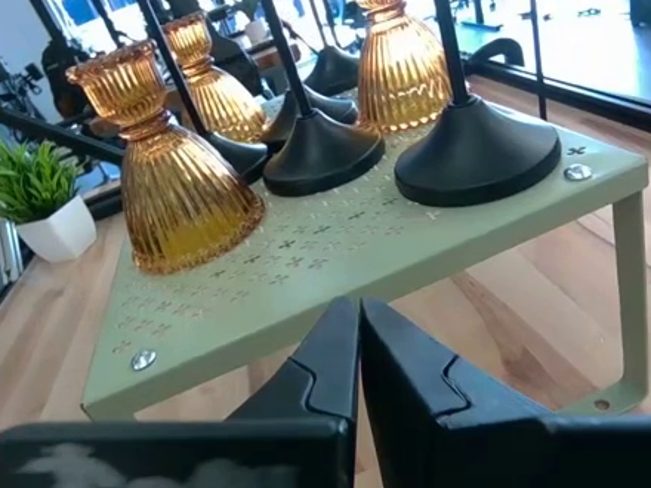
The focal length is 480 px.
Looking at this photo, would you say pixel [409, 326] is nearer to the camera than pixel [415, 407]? no
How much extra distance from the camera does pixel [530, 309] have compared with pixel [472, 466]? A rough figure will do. The distance from the camera to pixel [530, 309] minus the distance to pixel [472, 466] comes out to 11 inches.
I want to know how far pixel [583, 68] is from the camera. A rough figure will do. Seen from the camera, pixel [583, 68] lies at a depth of 118 inches.
